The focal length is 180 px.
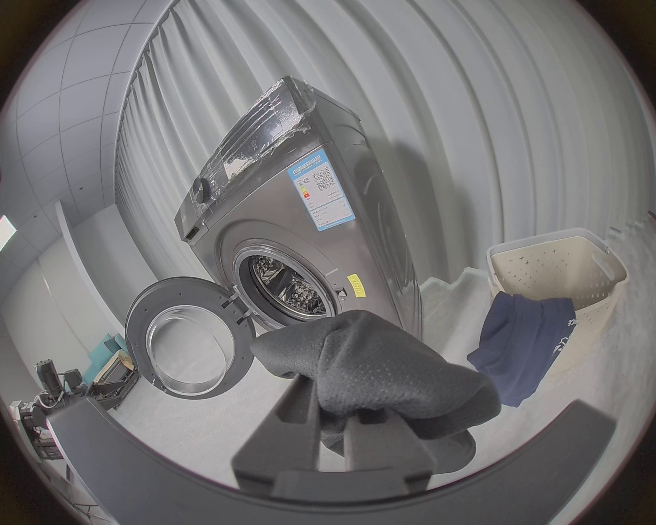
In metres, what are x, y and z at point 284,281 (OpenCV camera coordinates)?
(-0.196, 0.088, 0.766)

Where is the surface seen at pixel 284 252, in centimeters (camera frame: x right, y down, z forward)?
(-9.4, -1.9, 36.7)

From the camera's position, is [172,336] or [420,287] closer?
[172,336]

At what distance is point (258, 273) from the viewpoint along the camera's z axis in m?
0.593

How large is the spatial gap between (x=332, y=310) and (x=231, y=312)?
0.357 m

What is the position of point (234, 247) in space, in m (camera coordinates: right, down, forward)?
(-0.244, -0.037, 0.429)

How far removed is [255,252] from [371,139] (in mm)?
603

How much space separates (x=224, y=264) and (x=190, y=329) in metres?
0.238

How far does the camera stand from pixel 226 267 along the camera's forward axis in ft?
1.646

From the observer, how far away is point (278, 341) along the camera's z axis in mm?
89

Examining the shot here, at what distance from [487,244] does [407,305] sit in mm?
614

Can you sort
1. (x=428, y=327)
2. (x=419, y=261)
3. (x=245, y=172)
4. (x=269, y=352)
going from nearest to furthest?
(x=269, y=352), (x=245, y=172), (x=428, y=327), (x=419, y=261)

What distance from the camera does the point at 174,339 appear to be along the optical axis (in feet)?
1.386

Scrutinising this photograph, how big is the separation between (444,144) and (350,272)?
70.6cm

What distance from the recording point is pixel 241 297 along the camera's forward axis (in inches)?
22.26

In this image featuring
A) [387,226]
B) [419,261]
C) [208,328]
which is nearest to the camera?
[387,226]

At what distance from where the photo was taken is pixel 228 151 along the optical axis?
26.2 centimetres

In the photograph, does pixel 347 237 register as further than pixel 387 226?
No

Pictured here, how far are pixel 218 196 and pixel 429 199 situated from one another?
0.722 metres

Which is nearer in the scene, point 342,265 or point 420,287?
point 342,265

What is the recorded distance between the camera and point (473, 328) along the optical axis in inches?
21.60

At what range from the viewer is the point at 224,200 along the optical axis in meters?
0.328

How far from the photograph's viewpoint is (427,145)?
0.533 meters
